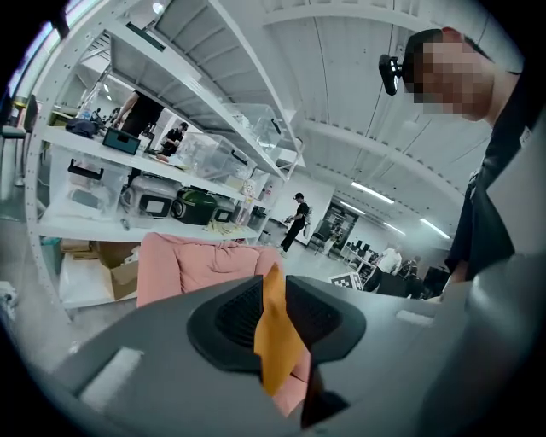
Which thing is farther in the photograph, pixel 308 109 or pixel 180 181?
pixel 308 109

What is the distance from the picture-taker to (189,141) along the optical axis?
30.03 inches

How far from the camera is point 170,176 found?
0.534 m

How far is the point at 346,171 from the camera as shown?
11.234 feet

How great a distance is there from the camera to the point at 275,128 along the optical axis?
1.027 meters

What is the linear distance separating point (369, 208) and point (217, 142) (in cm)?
530.6

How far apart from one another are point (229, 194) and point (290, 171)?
3.324ft

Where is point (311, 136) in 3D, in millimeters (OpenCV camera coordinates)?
(864, -1835, 2697)

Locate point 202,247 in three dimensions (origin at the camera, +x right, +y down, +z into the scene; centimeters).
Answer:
(-26.5, 12.1, 42.7)

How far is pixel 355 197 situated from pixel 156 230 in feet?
17.729

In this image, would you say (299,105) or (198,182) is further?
(299,105)

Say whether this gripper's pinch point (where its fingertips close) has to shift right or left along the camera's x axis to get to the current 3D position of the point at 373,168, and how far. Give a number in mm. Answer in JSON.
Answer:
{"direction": "right", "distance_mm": 2336}

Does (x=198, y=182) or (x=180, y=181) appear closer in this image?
(x=180, y=181)

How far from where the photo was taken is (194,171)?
75.1 cm

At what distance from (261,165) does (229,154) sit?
0.694 meters

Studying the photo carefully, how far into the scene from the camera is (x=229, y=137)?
37.75 inches

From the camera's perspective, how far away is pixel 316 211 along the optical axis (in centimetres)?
464.5

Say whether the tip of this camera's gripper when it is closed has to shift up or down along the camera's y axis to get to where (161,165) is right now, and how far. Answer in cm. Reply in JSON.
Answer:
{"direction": "up", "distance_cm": 28.8}

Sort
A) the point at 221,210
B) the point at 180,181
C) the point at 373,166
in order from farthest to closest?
1. the point at 373,166
2. the point at 221,210
3. the point at 180,181

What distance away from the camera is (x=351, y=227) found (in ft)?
14.646

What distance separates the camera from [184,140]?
76.2 cm

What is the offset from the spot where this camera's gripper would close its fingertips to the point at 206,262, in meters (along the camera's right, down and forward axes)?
(-0.254, 0.121, 0.307)

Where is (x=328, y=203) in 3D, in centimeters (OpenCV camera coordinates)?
(197.1, -38.8, 450.0)

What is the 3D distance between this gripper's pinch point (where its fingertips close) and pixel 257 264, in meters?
0.583

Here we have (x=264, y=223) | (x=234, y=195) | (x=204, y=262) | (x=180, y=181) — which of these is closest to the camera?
(x=204, y=262)

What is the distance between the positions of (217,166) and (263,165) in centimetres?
71.0

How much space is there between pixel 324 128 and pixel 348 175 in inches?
81.54
